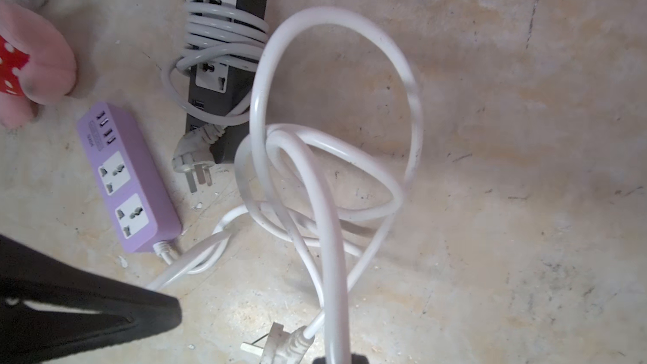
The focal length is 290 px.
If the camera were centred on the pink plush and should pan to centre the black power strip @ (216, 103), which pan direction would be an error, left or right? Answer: left
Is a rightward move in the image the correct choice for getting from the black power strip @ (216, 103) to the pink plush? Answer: no
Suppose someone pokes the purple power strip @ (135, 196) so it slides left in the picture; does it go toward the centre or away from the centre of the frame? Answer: away from the centre
